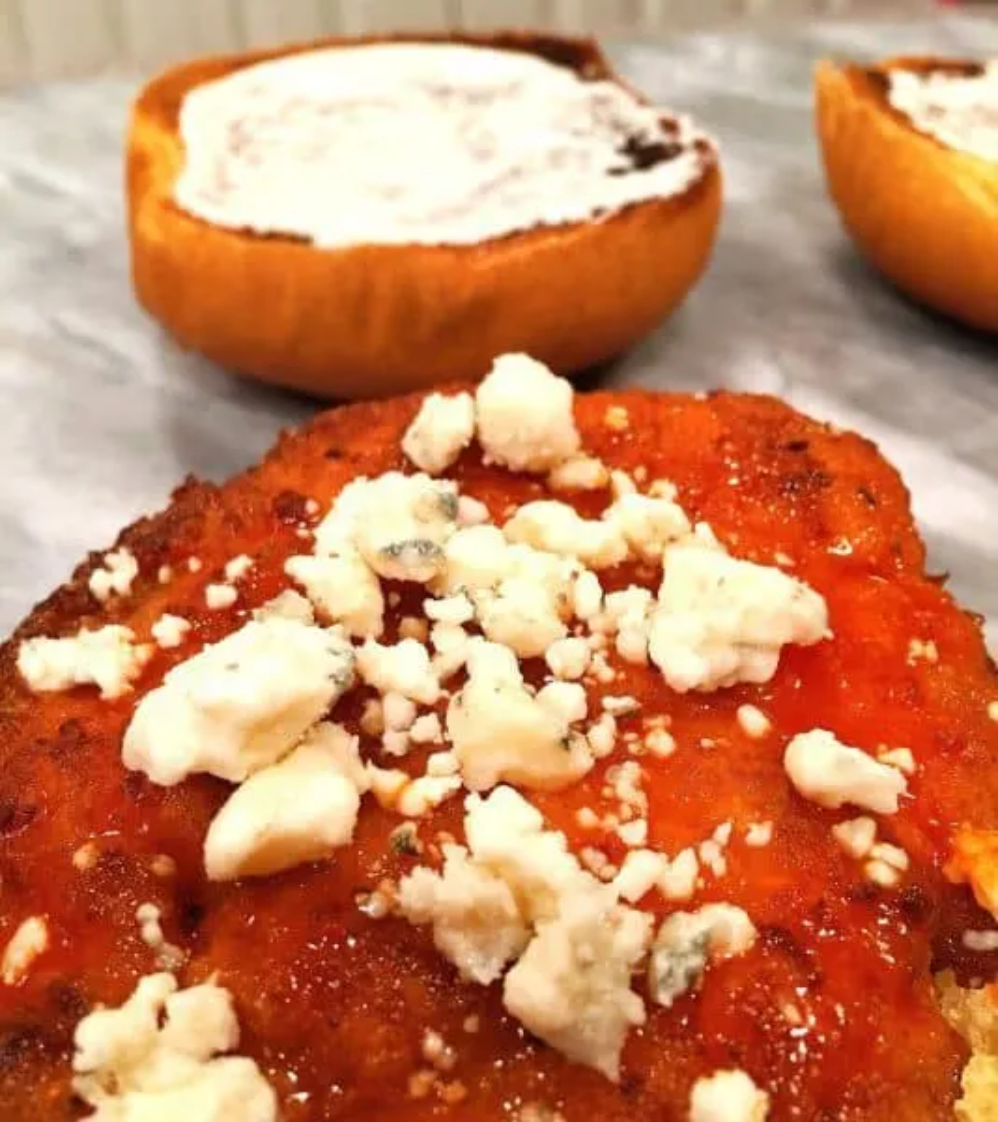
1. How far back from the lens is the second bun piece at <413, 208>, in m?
approx. 0.395 metres
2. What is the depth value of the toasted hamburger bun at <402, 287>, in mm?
approx. 382 millimetres
